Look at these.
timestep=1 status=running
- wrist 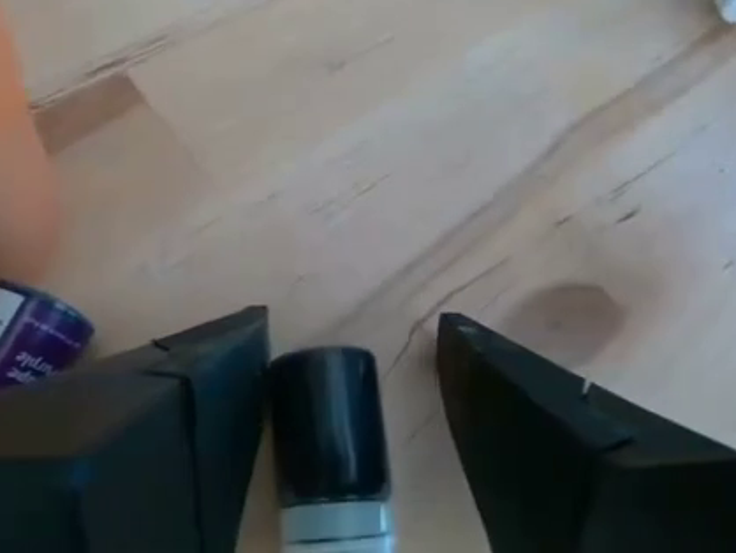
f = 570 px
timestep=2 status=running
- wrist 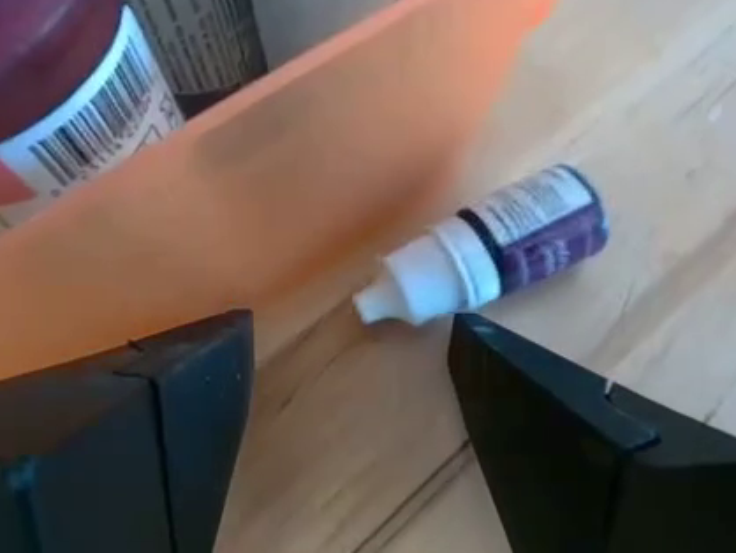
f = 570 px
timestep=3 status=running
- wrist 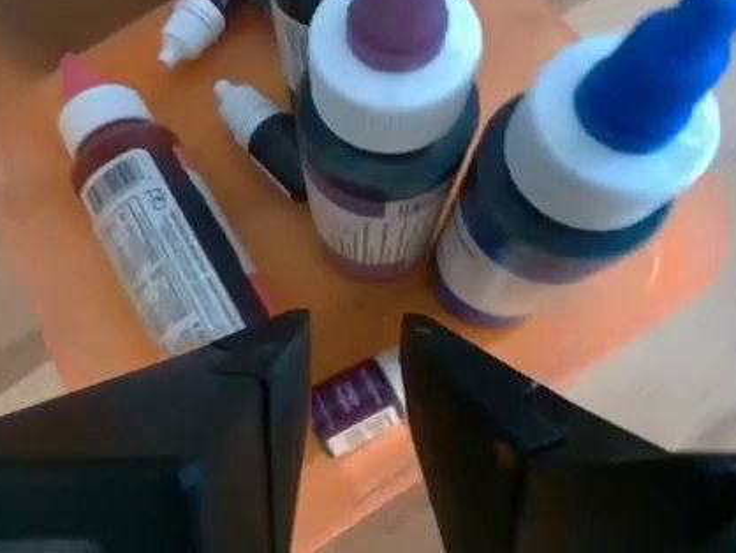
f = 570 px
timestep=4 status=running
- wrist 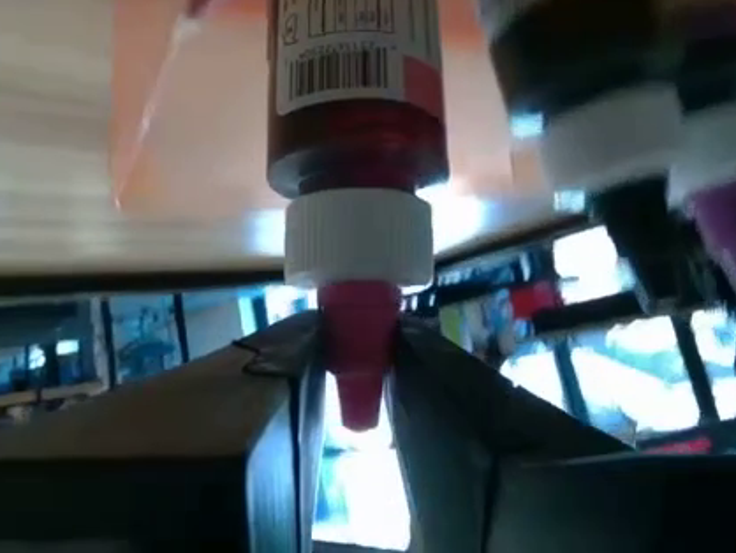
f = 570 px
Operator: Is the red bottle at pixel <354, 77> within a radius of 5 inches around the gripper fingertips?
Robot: Yes.
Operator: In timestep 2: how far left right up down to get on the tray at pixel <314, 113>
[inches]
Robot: The offset is 0.4 inches to the left and 1.7 inches up.
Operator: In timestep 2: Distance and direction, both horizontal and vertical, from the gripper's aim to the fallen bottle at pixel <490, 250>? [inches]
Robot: Adjust 0.9 inches to the right and 0.7 inches up.
